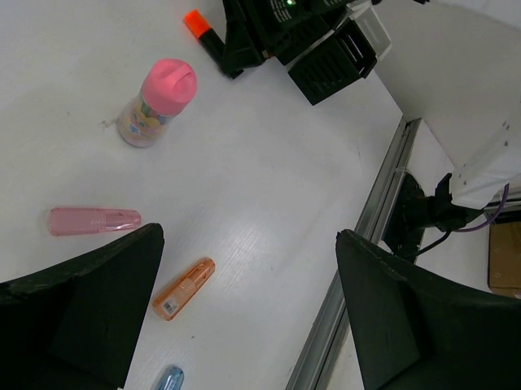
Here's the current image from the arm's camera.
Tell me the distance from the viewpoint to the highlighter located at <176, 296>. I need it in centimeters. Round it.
35 centimeters
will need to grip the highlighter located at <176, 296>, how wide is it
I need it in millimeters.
25 millimeters
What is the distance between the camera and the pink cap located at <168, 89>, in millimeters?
266 millimeters
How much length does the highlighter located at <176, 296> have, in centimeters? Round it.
9 centimeters
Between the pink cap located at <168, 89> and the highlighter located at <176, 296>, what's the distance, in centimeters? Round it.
22 centimeters
